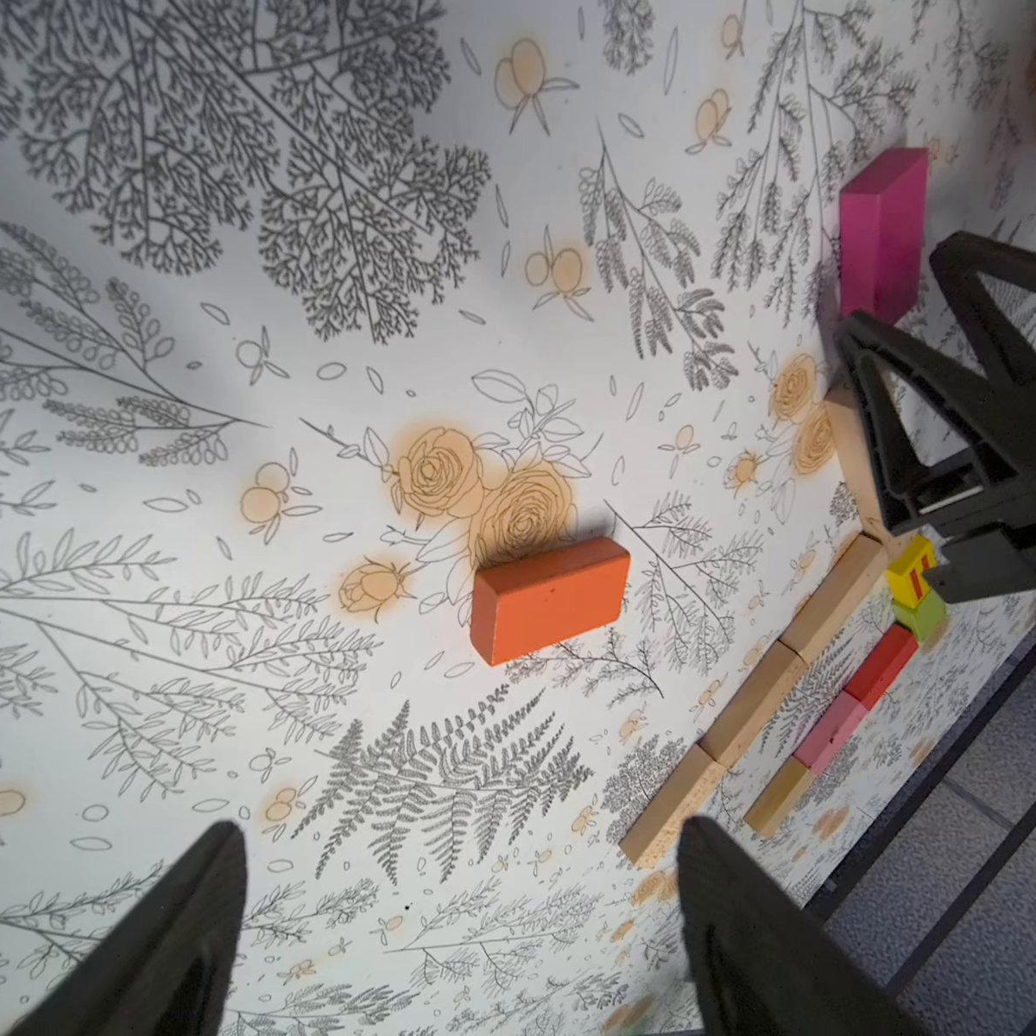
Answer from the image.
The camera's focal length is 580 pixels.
To fit around the orange block @ (552, 595), the fingers should spread 3.3 cm.
